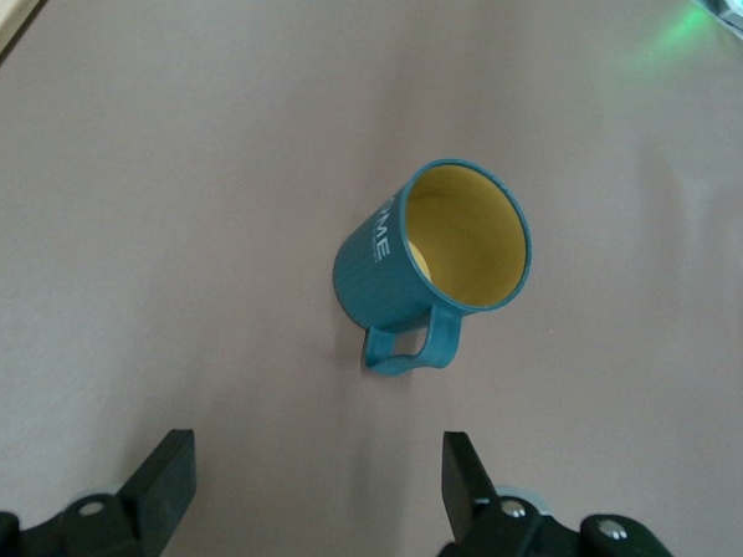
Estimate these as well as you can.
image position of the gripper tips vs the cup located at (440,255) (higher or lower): lower
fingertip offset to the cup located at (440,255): 6.8 cm to the right, 5.5 cm up, 14.6 cm forward
